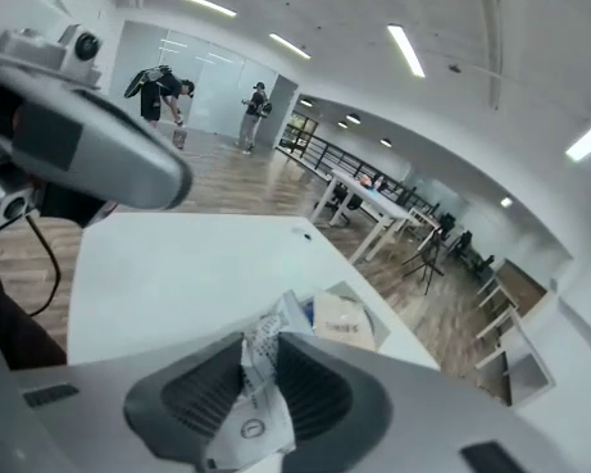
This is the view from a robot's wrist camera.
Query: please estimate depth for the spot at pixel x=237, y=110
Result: 473 centimetres
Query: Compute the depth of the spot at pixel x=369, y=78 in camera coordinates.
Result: 386 centimetres
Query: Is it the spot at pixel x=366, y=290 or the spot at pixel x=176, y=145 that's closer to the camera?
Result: the spot at pixel x=366, y=290
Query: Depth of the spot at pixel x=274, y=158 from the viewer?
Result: 499 centimetres
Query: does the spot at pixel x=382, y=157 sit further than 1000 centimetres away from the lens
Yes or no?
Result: no
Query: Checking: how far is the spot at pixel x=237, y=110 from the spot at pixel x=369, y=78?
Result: 353 centimetres
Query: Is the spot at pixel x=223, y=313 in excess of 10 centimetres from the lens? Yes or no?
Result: yes
